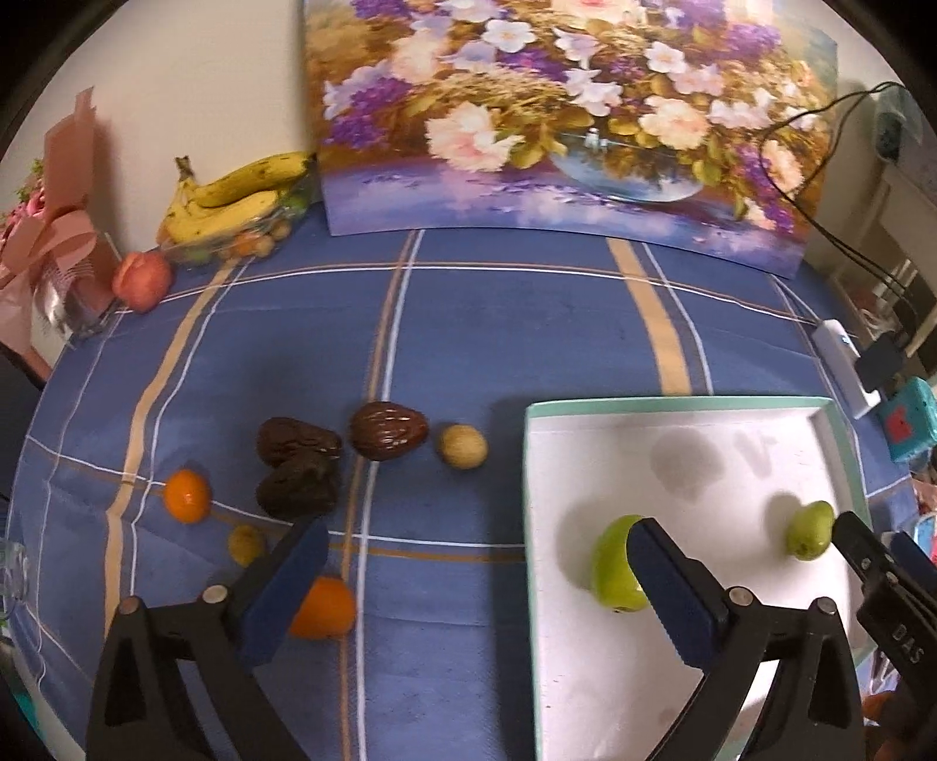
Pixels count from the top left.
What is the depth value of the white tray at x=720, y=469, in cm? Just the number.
20.1

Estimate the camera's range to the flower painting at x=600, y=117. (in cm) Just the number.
23.1

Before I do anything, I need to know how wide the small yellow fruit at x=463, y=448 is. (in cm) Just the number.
2.7

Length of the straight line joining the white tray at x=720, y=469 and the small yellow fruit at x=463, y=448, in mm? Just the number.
175

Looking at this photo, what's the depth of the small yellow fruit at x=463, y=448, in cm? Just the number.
19.4

